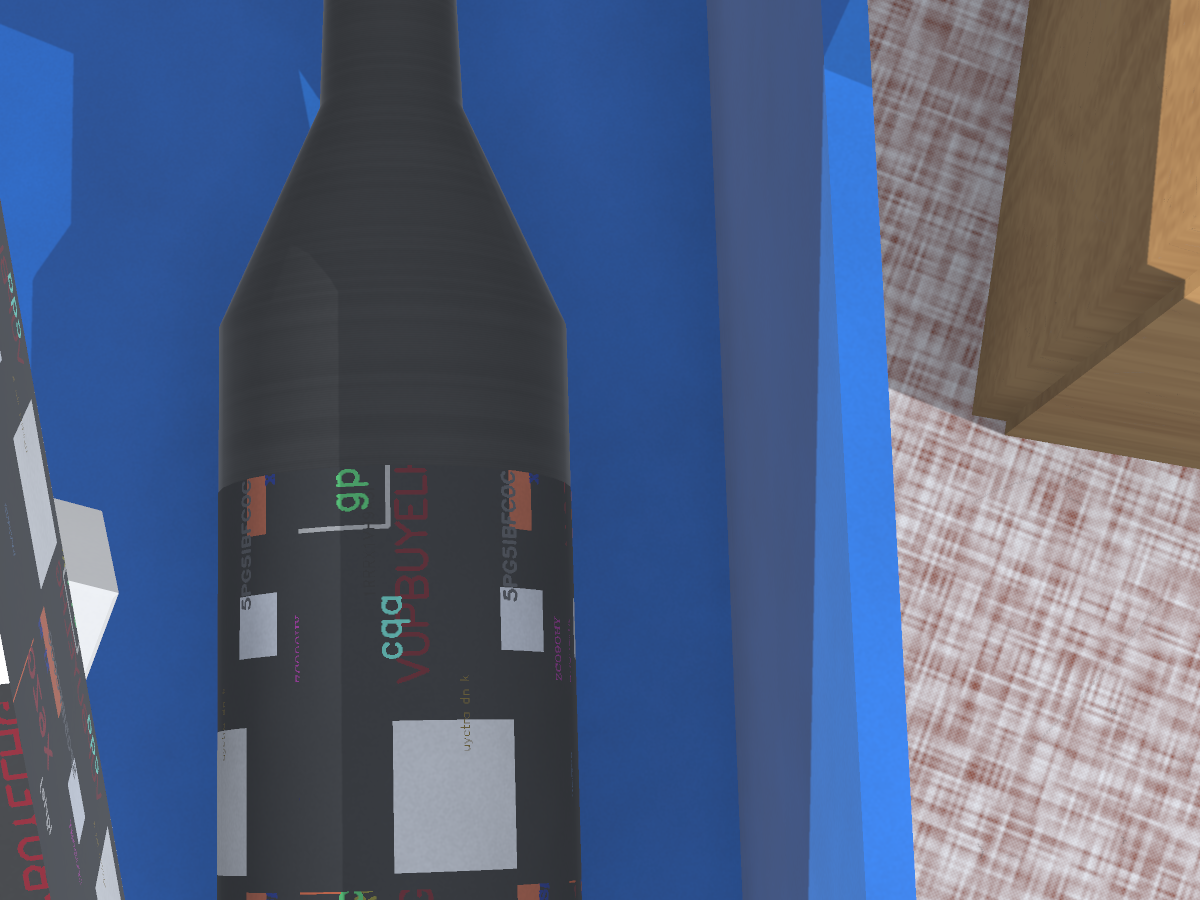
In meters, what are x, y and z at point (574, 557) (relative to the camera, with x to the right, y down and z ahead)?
(-0.006, 0.025, 0.485)

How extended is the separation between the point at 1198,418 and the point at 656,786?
0.147 meters

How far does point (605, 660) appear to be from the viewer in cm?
48.1

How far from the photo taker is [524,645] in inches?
16.37

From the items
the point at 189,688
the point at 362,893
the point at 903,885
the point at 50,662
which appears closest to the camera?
the point at 50,662

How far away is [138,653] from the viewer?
476mm

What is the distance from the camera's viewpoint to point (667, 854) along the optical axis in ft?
1.554

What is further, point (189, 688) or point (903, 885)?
point (189, 688)

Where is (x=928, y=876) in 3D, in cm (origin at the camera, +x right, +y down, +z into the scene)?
(7.6, 9.9, 47.9)

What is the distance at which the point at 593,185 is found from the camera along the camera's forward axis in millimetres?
501

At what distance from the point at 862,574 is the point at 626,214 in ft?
0.656

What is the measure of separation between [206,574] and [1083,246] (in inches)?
8.35

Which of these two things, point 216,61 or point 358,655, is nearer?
point 358,655

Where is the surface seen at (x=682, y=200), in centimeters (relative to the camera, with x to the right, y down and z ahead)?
(2.0, -6.1, 50.1)

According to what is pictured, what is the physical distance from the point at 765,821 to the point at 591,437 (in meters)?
0.108

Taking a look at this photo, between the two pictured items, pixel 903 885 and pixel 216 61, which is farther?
pixel 216 61

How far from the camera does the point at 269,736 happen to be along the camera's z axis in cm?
40.8

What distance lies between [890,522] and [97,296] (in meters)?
0.242

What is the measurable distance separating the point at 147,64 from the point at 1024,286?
21.7 centimetres

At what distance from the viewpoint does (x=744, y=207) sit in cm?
44.2

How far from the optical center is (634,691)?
0.480 meters

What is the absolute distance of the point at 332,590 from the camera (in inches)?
16.00

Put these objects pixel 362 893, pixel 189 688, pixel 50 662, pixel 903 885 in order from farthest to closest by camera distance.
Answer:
1. pixel 189 688
2. pixel 362 893
3. pixel 903 885
4. pixel 50 662
